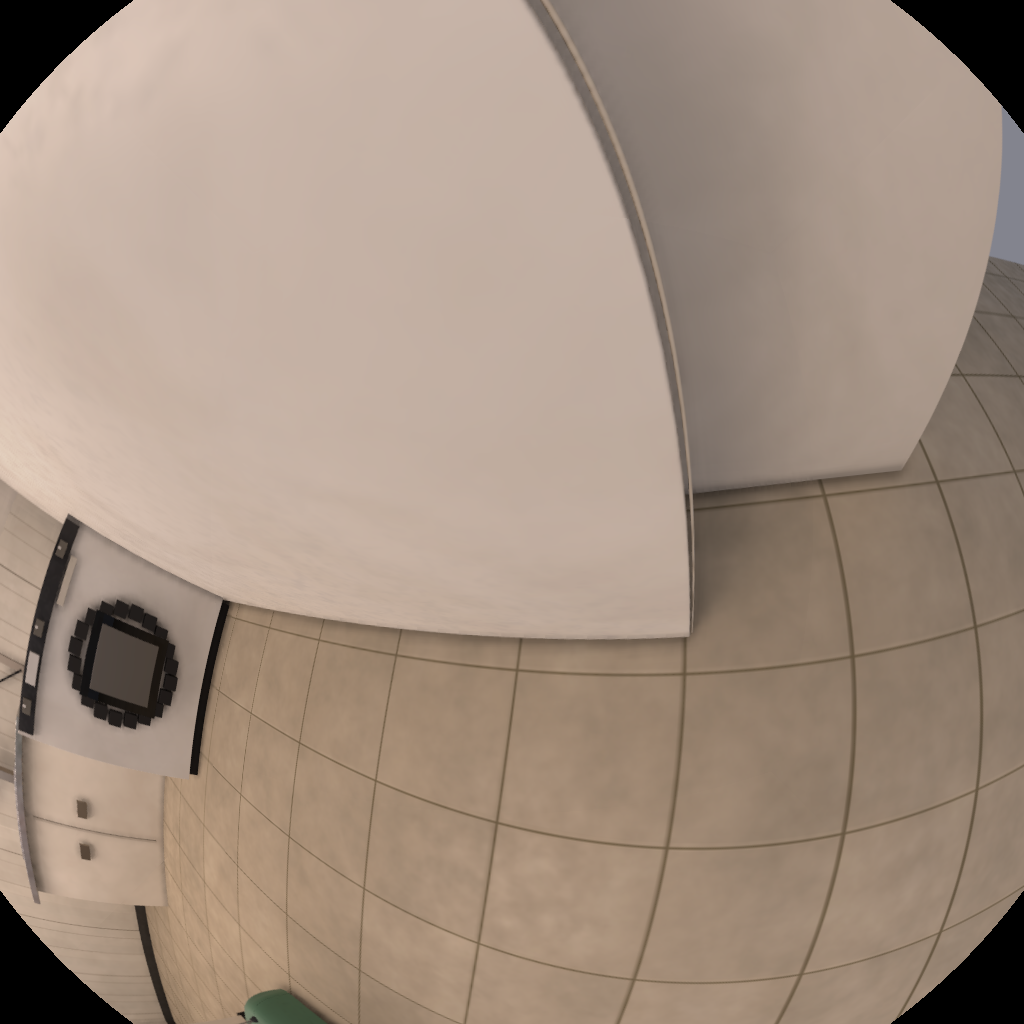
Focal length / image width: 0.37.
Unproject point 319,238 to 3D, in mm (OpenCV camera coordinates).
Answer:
(-71, -101, 104)

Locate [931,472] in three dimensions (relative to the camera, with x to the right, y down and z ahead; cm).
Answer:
(93.6, -8.8, 48.2)

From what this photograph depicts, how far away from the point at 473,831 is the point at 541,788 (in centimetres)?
18.5

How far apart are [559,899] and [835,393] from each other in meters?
1.00

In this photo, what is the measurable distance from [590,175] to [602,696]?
0.72m

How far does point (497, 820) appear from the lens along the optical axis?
0.58 m

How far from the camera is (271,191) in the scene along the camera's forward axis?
0.08 metres

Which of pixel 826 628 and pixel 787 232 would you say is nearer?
pixel 787 232

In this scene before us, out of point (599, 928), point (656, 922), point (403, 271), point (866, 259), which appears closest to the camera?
point (403, 271)

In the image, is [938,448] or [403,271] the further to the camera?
[938,448]

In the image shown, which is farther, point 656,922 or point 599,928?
point 599,928

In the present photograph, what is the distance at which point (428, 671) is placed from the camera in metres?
0.82

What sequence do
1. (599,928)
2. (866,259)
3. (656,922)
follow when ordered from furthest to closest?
(599,928)
(656,922)
(866,259)

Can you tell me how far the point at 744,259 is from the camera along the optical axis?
12.30 inches

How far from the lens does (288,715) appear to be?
36.60 inches

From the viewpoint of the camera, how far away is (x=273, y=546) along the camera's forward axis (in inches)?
17.75

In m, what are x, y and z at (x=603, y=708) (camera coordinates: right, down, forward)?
(0.168, 0.360, 0.627)

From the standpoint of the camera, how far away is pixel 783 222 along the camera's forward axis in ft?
0.84

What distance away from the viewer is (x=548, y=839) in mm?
530

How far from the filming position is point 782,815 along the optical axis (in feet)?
1.26

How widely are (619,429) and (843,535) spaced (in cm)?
70.8

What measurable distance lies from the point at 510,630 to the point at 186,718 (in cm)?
153.5

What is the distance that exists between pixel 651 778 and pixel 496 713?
0.33 metres
